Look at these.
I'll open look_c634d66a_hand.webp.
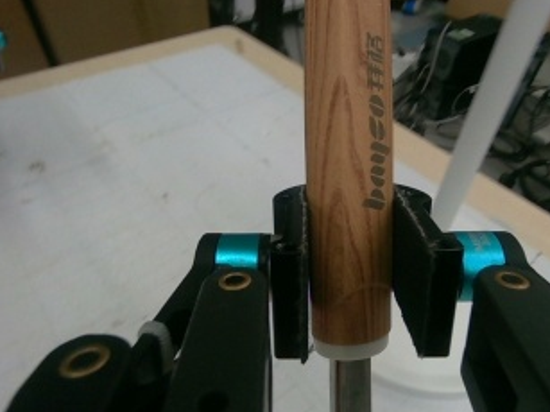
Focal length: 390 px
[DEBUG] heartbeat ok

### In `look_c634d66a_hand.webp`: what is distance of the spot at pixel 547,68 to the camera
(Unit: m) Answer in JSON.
{"result_m": 2.00}

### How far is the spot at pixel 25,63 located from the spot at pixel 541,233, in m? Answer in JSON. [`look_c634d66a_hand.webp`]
{"result_m": 1.94}

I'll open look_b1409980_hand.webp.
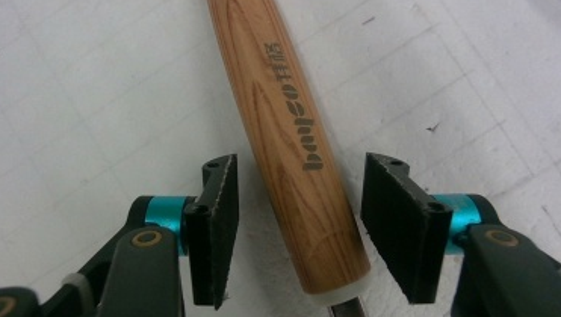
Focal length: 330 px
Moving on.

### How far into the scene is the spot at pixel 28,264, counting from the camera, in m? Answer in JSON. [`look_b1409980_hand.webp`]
{"result_m": 0.11}

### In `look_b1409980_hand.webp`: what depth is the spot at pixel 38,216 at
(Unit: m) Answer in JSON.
{"result_m": 0.11}

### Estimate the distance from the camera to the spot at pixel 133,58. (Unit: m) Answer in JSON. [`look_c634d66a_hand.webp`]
{"result_m": 0.67}

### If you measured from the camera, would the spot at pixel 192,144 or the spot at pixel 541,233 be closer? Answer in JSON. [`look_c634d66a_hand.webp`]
{"result": "spot at pixel 541,233"}

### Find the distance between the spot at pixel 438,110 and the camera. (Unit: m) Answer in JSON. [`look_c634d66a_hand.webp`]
{"result_m": 1.59}

